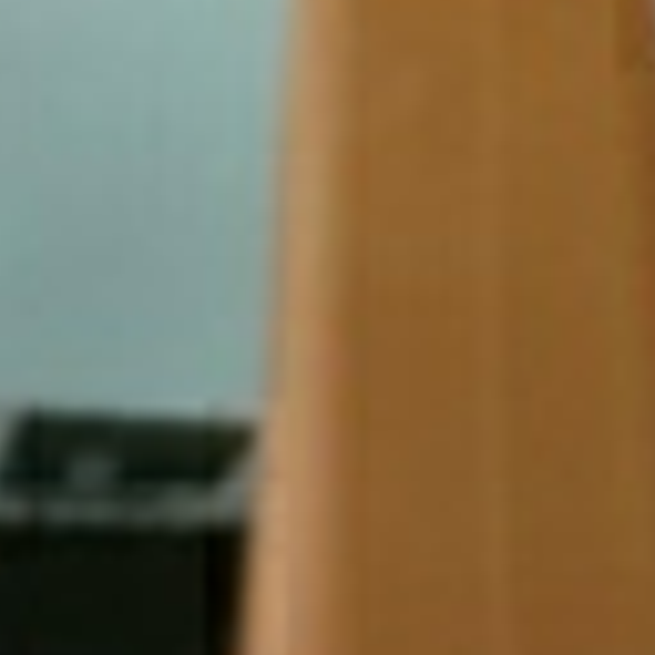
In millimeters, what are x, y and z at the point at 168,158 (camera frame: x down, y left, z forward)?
(-28, 26, 253)

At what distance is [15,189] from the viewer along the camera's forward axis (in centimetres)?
29.7

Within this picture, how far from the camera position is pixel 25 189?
293 mm

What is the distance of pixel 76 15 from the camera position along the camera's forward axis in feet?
0.900

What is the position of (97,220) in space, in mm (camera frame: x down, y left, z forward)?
(-19, 40, 272)

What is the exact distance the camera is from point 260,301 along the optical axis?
23.4cm

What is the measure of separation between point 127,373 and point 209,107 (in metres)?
0.051

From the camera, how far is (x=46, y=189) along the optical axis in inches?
11.30

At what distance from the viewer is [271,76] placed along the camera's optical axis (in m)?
0.229

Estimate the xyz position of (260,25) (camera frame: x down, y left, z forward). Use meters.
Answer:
(-0.045, 0.010, 0.230)

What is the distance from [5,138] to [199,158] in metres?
0.068

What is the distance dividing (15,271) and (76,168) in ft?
0.103

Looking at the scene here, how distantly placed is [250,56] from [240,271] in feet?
0.107

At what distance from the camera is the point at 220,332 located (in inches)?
9.55

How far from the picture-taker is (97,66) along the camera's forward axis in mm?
270

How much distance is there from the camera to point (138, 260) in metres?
0.262
